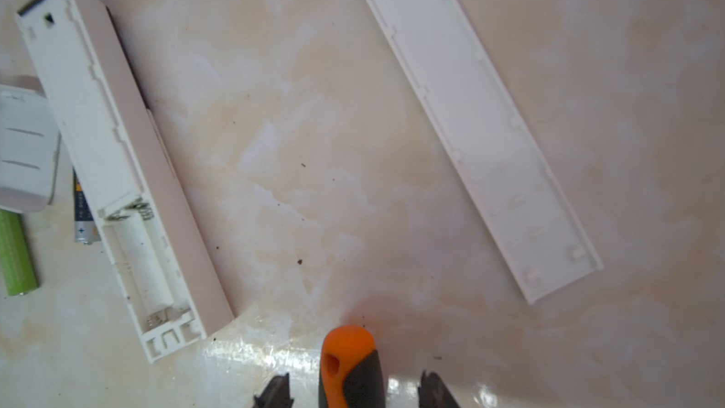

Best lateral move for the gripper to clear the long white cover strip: left.
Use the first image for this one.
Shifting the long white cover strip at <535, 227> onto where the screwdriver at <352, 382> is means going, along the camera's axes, 6.9 centimetres to the left, 5.1 centimetres down and 0.8 centimetres back.
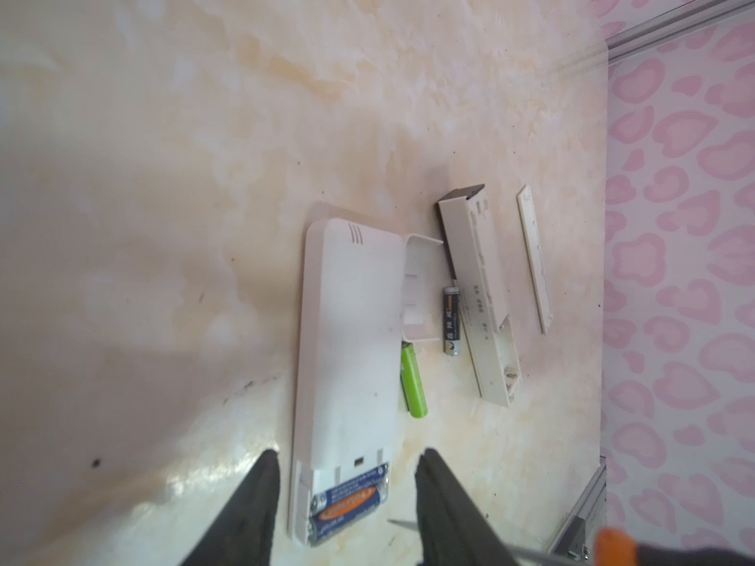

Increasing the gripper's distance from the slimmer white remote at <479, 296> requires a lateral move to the left.
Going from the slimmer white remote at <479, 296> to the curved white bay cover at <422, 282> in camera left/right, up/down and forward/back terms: 4.1 centimetres to the left, 0.9 centimetres up and 1.3 centimetres back.
